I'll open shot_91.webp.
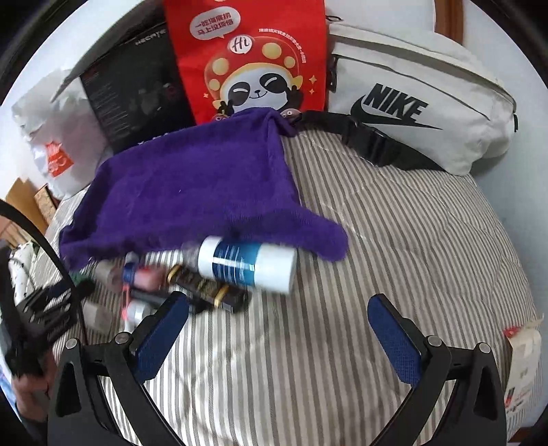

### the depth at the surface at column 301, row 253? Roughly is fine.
188 mm

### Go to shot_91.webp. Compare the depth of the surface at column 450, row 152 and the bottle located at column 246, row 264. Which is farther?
The surface at column 450, row 152

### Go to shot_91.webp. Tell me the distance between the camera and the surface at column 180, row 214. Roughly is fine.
227 mm

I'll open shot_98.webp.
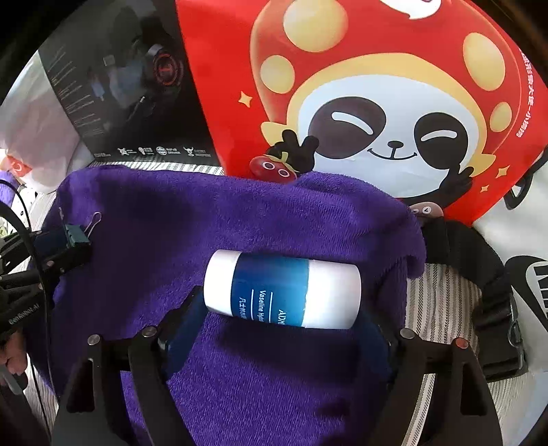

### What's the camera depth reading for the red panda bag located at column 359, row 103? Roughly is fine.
80 mm

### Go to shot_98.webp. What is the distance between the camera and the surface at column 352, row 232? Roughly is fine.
113 mm

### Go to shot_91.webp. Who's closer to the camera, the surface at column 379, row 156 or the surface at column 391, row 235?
The surface at column 391, row 235

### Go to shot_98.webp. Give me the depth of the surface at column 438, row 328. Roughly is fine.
111 mm

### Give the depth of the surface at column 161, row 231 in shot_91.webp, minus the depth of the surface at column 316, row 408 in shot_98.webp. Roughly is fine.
85 mm

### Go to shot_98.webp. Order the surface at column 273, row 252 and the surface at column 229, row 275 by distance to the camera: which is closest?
The surface at column 229, row 275

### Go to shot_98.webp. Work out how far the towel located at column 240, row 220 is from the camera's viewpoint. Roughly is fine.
131 mm

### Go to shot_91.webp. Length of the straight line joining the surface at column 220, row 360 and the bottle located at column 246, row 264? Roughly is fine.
82 mm

